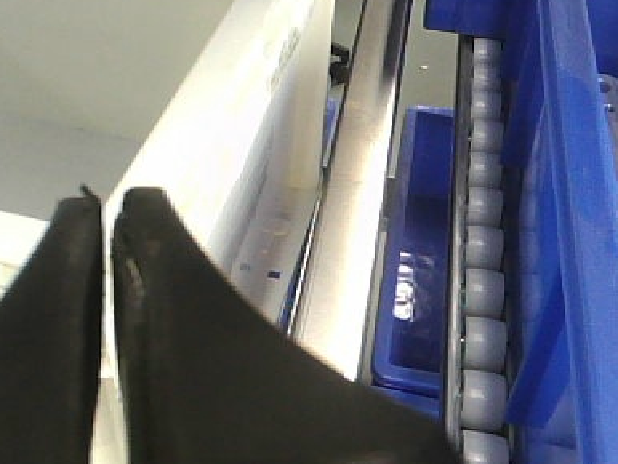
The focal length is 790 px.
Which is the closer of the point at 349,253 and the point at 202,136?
the point at 202,136

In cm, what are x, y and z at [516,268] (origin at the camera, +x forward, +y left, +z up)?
(44.8, -11.4, -1.9)

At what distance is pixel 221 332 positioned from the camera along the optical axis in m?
0.08

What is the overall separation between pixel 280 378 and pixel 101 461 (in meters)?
0.19

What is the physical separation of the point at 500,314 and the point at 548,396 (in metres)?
0.15

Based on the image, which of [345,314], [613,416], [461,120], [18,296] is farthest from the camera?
[461,120]

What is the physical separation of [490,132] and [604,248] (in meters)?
0.32

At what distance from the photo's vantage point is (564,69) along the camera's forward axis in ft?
0.99

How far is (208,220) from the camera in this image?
0.897 feet

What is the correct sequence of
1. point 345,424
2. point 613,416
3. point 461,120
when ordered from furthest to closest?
point 461,120 → point 613,416 → point 345,424

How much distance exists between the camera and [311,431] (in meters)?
0.06

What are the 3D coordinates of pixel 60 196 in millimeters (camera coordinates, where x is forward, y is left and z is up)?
(480, 152, 22)

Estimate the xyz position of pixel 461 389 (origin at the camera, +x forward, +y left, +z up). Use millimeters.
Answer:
(417, -78, -80)

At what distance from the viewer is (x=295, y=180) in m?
0.54

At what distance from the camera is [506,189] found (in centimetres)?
50.8

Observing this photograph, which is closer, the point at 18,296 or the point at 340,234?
the point at 18,296

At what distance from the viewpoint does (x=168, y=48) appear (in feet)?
1.51

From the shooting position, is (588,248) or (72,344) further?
(588,248)

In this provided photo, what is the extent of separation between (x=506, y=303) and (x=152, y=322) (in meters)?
0.40

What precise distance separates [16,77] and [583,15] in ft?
1.14

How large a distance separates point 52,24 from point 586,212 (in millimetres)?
345

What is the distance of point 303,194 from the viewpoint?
54.4 centimetres

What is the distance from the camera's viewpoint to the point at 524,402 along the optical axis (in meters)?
0.33
